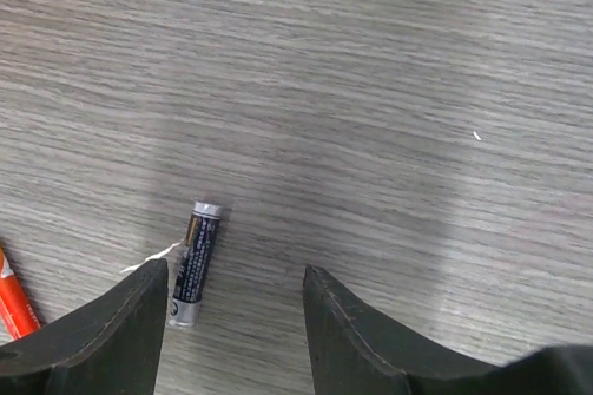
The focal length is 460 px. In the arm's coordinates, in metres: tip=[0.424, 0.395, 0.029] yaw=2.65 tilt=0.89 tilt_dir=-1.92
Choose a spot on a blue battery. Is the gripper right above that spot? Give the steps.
Blue battery: pixel (205, 217)
Going straight down, the gripper lands at: (237, 273)
Gap right in the image ≈ -0.009 m
Gap up in the image ≈ 0.019 m
Image right, in the arm's axes = (cos(yaw), sin(yaw)) = (cos(2.65), sin(2.65)) = (-0.882, 0.472)
Image up, in the arm's axes = (-sin(yaw), cos(yaw)) = (-0.472, -0.882)
Move = gap right × image right + gap up × image up = -0.009 × (-0.882, 0.472) + 0.019 × (-0.472, -0.882) = (-0.001, -0.021) m
Goal = tip + move = (0.424, 0.395) + (-0.001, -0.021) = (0.423, 0.374) m
Distance to move = √((-0.001)² + (-0.021)²) = 0.021 m
Lined up (within 0.02 m)? 0.021 ≥ 0.02, so no
